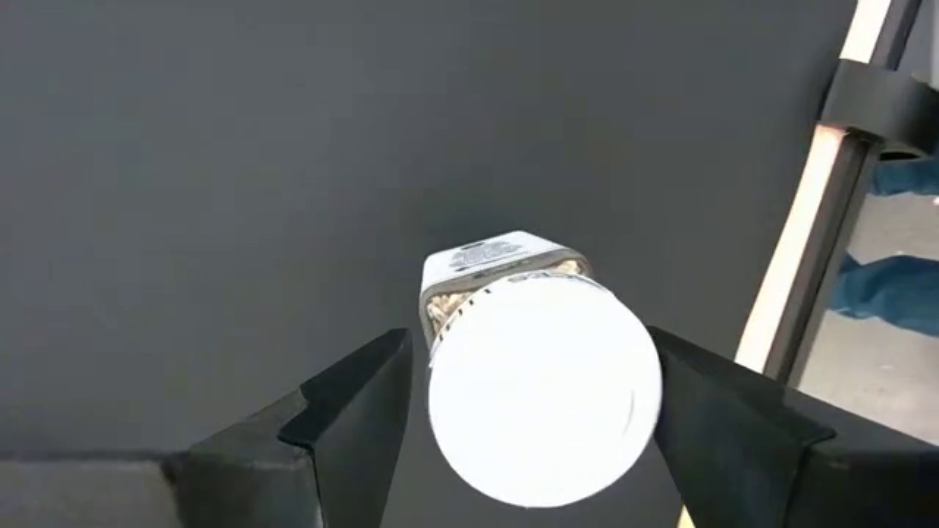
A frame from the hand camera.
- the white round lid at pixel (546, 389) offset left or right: right by 3mm
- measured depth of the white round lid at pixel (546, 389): 87mm
